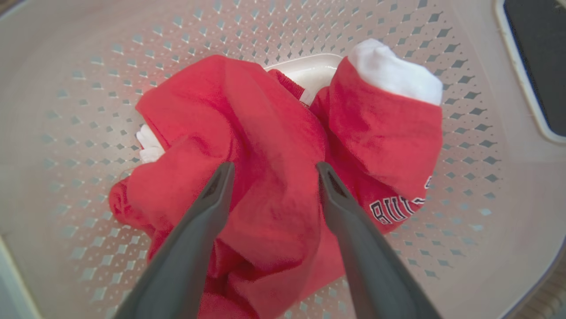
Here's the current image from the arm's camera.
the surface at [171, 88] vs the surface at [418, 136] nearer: the surface at [418, 136]
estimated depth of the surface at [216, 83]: 15.1 centimeters
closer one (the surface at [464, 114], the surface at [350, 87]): the surface at [350, 87]
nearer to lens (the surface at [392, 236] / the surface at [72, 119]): the surface at [72, 119]
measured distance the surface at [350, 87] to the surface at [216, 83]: 9.0 centimeters
